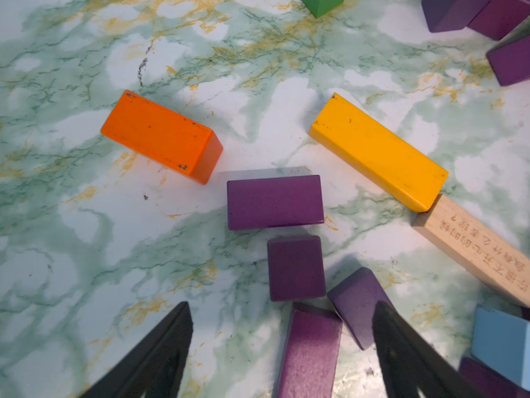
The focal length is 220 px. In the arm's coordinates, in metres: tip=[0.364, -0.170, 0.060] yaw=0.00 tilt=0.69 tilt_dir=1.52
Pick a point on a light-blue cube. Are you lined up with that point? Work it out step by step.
Light-blue cube: at (529, 353)
Spot straight below the gripper: (276, 299)
Offset right in the image ≈ 0.128 m
Offset up in the image ≈ -0.025 m
Image right, in the arm's axes = (cos(yaw), sin(yaw)) = (cos(0.00), sin(0.00)) = (1.000, 0.000)
Image up, in the arm's axes = (-sin(yaw), cos(yaw)) = (0.000, 1.000)
Move = offset right × image right + offset up × image up = 0.128 × (1.000, 0.000) + (-0.025) × (0.000, 1.000) = (0.128, -0.025) m
Goal = tip + move = (0.364, -0.170) + (0.128, -0.025) = (0.492, -0.195) m
Distance to move = √(0.128² + (-0.025)²) = 0.130 m
Lined up (within 0.02 m)? 0.130 ≥ 0.02, so no
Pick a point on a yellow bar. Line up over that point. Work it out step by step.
Yellow bar: at (376, 152)
Spot straight below the gripper: (276, 299)
Offset right in the image ≈ 0.066 m
Offset up in the image ≈ 0.081 m
Image right, in the arm's axes = (cos(yaw), sin(yaw)) = (cos(0.00), sin(0.00)) = (1.000, 0.000)
Image up, in the arm's axes = (-sin(yaw), cos(yaw)) = (0.000, 1.000)
Move = offset right × image right + offset up × image up = 0.066 × (1.000, 0.000) + 0.081 × (0.000, 1.000) = (0.066, 0.081) m
Goal = tip + move = (0.364, -0.170) + (0.066, 0.081) = (0.430, -0.089) m
Distance to move = √(0.066² + 0.081²) = 0.104 m
Lined up to begin with (within 0.02 m)? 0.104 ≥ 0.02, so no
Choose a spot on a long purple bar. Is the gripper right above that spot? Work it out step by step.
Long purple bar: at (266, 202)
Spot straight below the gripper: (276, 299)
Offset right in the image ≈ -0.006 m
Offset up in the image ≈ 0.050 m
Image right, in the arm's axes = (cos(yaw), sin(yaw)) = (cos(0.00), sin(0.00)) = (1.000, 0.000)
Image up, in the arm's axes = (-sin(yaw), cos(yaw)) = (0.000, 1.000)
Move = offset right × image right + offset up × image up = -0.006 × (1.000, 0.000) + 0.050 × (0.000, 1.000) = (-0.006, 0.050) m
Goal = tip + move = (0.364, -0.170) + (-0.006, 0.050) = (0.358, -0.120) m
Distance to move = √((-0.006)² + 0.050²) = 0.050 m
Lined up (within 0.02 m)? 0.050 ≥ 0.02, so no
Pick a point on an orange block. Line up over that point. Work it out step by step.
Orange block: at (144, 126)
Spot straight below the gripper: (276, 299)
Offset right in the image ≈ -0.077 m
Offset up in the image ≈ 0.089 m
Image right, in the arm's axes = (cos(yaw), sin(yaw)) = (cos(0.00), sin(0.00)) = (1.000, 0.000)
Image up, in the arm's axes = (-sin(yaw), cos(yaw)) = (0.000, 1.000)
Move = offset right × image right + offset up × image up = -0.077 × (1.000, 0.000) + 0.089 × (0.000, 1.000) = (-0.077, 0.089) m
Goal = tip + move = (0.364, -0.170) + (-0.077, 0.089) = (0.287, -0.081) m
Distance to move = √((-0.077)² + 0.089²) = 0.118 m
Lined up to begin with (within 0.02 m)? 0.118 ≥ 0.02, so no
